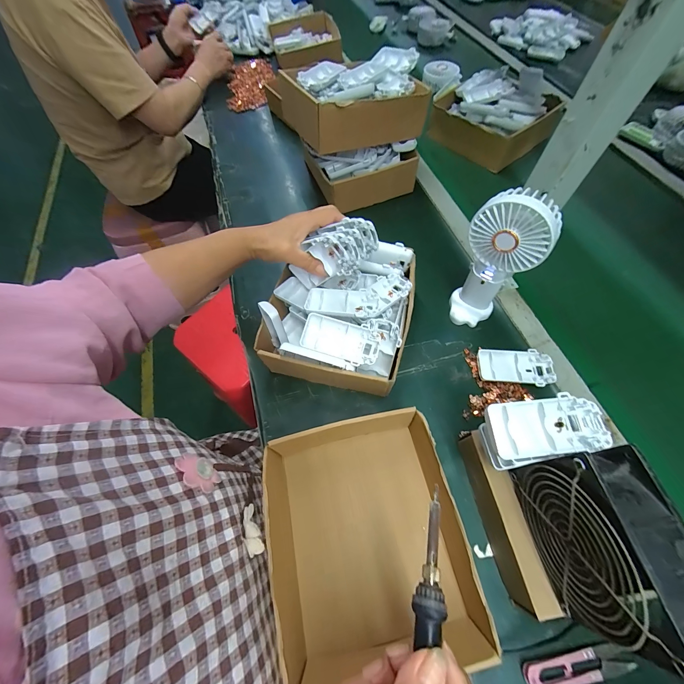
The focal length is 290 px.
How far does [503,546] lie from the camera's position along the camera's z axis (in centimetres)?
30.3

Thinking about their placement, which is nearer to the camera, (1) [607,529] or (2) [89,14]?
(1) [607,529]

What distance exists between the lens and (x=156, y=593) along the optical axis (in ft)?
0.595

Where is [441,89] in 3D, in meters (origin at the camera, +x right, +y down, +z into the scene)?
(0.246, -0.625, 0.725)

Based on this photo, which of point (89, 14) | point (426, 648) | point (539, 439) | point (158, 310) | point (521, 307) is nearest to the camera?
point (426, 648)

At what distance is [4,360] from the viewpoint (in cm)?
19.5

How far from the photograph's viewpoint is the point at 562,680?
0.890 ft

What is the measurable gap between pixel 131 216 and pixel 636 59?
3.977 ft

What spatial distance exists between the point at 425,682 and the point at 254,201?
716mm

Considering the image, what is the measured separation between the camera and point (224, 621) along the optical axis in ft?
0.663

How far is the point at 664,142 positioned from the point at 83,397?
1059 millimetres

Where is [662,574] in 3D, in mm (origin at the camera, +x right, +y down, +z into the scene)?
(190, 138, 173)

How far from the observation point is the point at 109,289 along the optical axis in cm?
32.9

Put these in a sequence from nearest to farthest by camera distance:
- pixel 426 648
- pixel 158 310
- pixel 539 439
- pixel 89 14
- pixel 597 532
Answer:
pixel 426 648 → pixel 597 532 → pixel 539 439 → pixel 158 310 → pixel 89 14

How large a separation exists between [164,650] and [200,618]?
23 mm

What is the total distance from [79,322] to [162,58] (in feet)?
3.921

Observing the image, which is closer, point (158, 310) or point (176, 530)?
point (176, 530)

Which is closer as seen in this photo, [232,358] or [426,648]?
[426,648]

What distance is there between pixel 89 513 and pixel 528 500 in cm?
34.7

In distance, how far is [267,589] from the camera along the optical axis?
0.266 meters

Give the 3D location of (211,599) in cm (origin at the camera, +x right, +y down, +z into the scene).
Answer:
(-9.0, 17.9, 20.3)

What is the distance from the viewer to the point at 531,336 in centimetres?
43.4

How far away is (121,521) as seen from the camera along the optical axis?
18.3cm
